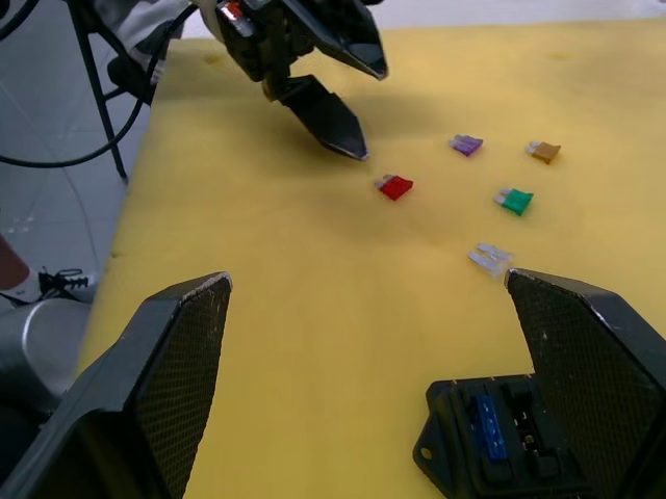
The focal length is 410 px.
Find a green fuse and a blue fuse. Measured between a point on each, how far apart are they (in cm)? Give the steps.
Green fuse: at (514, 200), depth ≈ 23.6 cm
Blue fuse: at (491, 434), depth ≈ 12.9 cm
Gap across the image ≈ 10.4 cm
Depth gap = 23.6 - 12.9 = 10.7 cm
Total distance = √(gap across the image² + depth gap²) = √(10.4² + 10.7²) = 14.9 cm
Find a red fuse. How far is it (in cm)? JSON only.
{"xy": [393, 186], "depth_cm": 24.1}
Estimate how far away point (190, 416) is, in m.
0.075
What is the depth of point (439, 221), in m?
0.227
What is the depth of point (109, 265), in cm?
19.9
